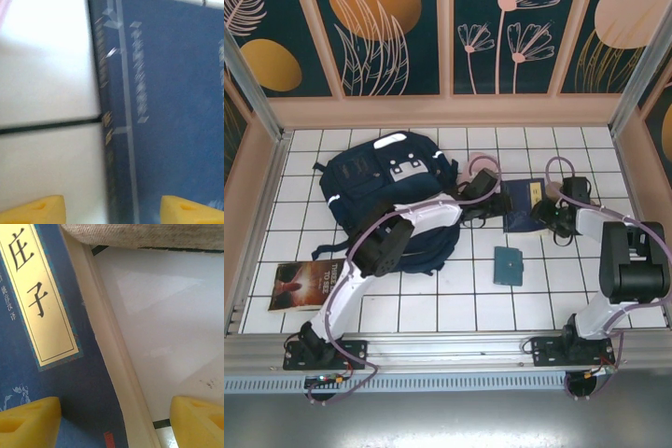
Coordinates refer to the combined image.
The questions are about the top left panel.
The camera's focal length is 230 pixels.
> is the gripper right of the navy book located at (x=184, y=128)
no
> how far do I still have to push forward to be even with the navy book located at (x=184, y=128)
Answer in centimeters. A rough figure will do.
4 centimeters
